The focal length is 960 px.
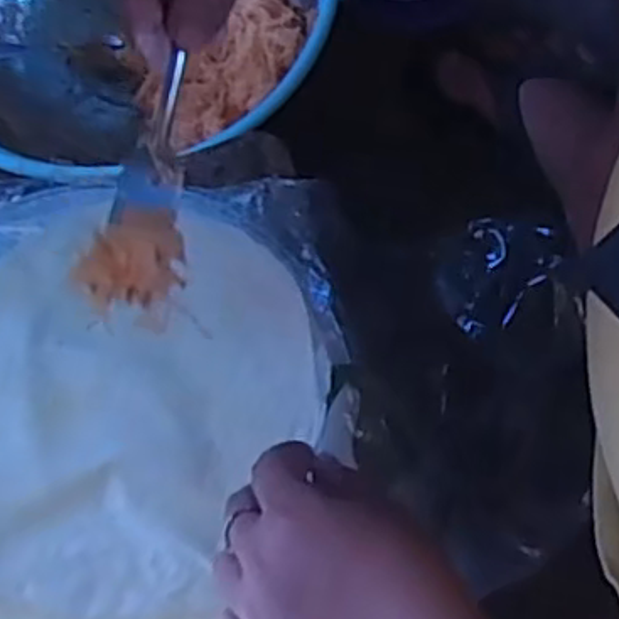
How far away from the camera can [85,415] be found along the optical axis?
0.467 metres

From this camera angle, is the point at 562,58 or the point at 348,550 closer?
the point at 348,550

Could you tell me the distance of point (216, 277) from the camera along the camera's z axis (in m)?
0.470

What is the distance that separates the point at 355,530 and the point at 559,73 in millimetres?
342

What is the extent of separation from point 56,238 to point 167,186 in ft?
0.480

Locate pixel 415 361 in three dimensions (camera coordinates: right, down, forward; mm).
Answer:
(60, 29, 543)

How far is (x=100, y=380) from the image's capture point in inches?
18.51

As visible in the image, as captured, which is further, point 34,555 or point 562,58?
point 562,58

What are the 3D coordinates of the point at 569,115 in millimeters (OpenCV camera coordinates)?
(158, -118, 561)

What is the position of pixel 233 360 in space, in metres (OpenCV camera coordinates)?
(-0.034, 0.022, 0.463)

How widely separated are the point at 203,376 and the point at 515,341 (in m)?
0.180

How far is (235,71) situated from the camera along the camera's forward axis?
0.590 meters

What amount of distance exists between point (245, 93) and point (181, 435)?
0.755 ft

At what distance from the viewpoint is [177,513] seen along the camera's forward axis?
453 mm

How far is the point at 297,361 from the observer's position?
455 millimetres

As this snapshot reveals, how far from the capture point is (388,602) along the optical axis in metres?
0.344

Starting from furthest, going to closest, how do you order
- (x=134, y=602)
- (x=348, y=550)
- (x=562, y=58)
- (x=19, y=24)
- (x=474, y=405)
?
(x=19, y=24) → (x=562, y=58) → (x=474, y=405) → (x=134, y=602) → (x=348, y=550)

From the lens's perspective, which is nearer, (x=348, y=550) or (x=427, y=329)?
(x=348, y=550)

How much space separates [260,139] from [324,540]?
0.721 feet

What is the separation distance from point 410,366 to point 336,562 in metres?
0.199

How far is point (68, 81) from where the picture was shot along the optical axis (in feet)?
2.109

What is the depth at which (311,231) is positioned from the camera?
479 mm

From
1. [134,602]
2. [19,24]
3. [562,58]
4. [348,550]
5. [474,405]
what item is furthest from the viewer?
[19,24]
